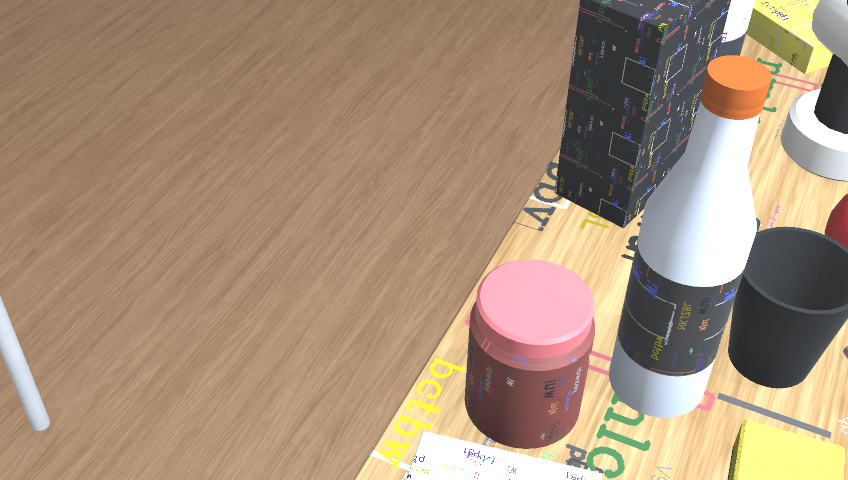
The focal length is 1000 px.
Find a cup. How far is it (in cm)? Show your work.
Position in the image: (776, 327)
Edges: (766, 386), (815, 232)
Span in the image = sqrt((815 - 766)^2 + (386 - 232)^2) = 162 px
True span ≈ 10.1 cm
Distance from the camera = focal length * true span / span in the image = 1000 * 10.1 / 162 = 62.3 cm
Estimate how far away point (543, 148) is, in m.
2.109
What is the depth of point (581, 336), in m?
0.540
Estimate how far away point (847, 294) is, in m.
0.605
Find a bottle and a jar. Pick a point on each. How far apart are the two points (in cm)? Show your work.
Bottle: pixel (692, 250), depth ≈ 52.0 cm
Jar: pixel (528, 353), depth ≈ 53.5 cm
Difference in the image plane ≈ 10.0 cm
Depth difference = 53.5 - 52.0 = 1.5 cm
Total distance = sqrt(difference in the image plane^2 + depth difference^2) = sqrt(10.0^2 + 1.5^2) = 10.1 cm
